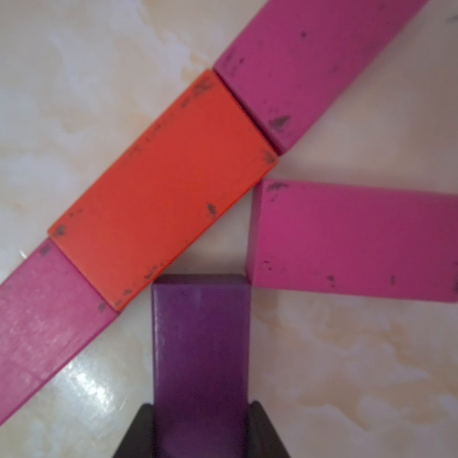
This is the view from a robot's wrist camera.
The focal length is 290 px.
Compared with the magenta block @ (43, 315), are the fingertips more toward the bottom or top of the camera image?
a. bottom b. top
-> a. bottom
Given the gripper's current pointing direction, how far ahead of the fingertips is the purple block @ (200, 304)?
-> 0.5 cm
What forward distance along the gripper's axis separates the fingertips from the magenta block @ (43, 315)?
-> 0.5 cm
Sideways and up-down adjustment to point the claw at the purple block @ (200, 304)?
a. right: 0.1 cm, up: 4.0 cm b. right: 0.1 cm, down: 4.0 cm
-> a. right: 0.1 cm, up: 4.0 cm
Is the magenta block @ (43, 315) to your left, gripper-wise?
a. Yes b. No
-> a. Yes
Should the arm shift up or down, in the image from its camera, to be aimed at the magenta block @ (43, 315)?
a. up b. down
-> a. up
